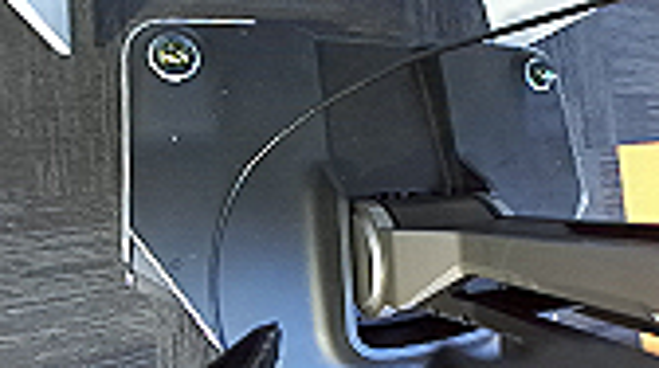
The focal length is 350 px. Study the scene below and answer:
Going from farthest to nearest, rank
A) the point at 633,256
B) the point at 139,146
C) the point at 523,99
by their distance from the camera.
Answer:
1. the point at 523,99
2. the point at 139,146
3. the point at 633,256

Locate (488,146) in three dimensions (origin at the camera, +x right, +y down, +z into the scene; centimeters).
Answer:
(23.9, -6.9, 51.4)

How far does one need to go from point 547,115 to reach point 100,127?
0.754 metres

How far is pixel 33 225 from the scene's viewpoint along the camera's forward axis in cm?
57.9

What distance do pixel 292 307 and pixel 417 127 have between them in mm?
313

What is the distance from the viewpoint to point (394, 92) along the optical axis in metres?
0.528

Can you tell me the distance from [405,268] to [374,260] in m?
0.041

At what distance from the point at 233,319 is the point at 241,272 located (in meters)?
0.049

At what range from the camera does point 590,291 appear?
0.581 ft

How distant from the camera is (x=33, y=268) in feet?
1.886

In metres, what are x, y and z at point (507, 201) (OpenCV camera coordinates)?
(0.264, 0.011, 0.505)

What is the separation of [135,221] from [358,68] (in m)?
0.364

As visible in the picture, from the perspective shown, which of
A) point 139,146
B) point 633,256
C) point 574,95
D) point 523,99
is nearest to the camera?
point 633,256

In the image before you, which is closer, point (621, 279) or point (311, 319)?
point (621, 279)

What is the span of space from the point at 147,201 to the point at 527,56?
0.597 metres

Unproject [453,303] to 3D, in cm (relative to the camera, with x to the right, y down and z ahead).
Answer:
(10.2, 8.8, 28.0)

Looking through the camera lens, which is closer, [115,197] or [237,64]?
[237,64]

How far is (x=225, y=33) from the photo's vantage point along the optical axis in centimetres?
42.7

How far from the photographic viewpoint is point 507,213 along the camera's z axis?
1.273 feet

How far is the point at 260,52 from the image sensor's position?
436 millimetres

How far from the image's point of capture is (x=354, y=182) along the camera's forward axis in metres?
0.465

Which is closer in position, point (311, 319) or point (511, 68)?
point (311, 319)

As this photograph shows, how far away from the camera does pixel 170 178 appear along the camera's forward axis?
0.378 metres
